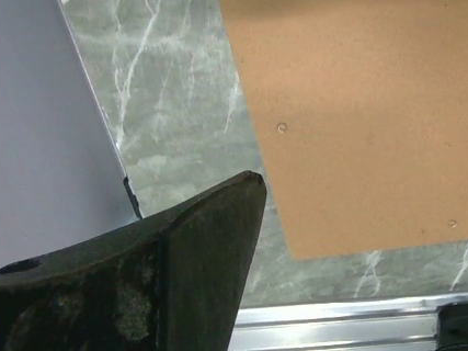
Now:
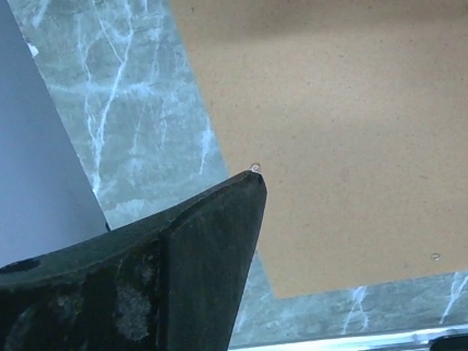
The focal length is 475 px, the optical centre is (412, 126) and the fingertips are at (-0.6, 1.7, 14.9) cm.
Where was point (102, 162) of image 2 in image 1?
[127, 116]
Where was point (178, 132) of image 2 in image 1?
[206, 88]
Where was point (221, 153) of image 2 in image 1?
[248, 111]
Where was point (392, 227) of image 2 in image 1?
[412, 193]
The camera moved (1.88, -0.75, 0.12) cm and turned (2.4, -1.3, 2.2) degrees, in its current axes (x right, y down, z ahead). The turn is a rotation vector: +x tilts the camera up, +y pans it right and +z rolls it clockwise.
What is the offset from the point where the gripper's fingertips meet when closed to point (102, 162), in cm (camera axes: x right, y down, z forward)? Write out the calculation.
In image 1: (127, 116)
Lens distortion: small
Corrected for the turn = (127, 116) rotated by (-2.4, 1.3, -2.2) degrees = (142, 147)
Shift in x = 142 - 102 = 40 px
Pixels from centre = 142 - 412 = -270 px
Depth = (focal length * move right - pixels from centre * move ahead) / shift = (475 * 1.88 - (-270) * 0.12) / 40 = (893 - (-32.4)) / 40 = 925.4 / 40 = 23.1 cm
Right of the camera: about -15.3 cm
Down from the camera: about 1.8 cm
From the fingertips = (right, down, depth) - fingertips = (-15.3, 1.8, 23.1) - (-0.6, 1.7, 14.9) = (-14.7, 0.1, 8.2) cm
Between the fingers? no
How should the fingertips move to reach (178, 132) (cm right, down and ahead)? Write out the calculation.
In image 1: (206, 88)
Lens distortion: small
Corrected for the turn = (206, 88) rotated by (-2.4, 1.3, -2.2) degrees = (218, 116)
Shift in x = 218 - 178 = 40 px
Pixels from centre = 218 - 412 = -194 px
Depth = (focal length * move right - pixels from centre * move ahead) / shift = (475 * 1.88 - (-194) * 0.12) / 40 = (893 - (-23.28)) / 40 = 916.28 / 40 = 22.9 cm
Right of the camera = (x - centre x) * depth / focal length = (178 - 412) * 22.9 / 475 = -11.3 cm
Down from the camera = (y - centre y) * depth / focal length = (132 - 126) * 22.9 / 475 = 0.3 cm
From the fingertips = (right, down, depth) - fingertips = (-11.3, 0.3, 22.9) - (-0.6, 1.7, 14.9) = (-10.7, -1.4, 8.0) cm
Between the fingers? no
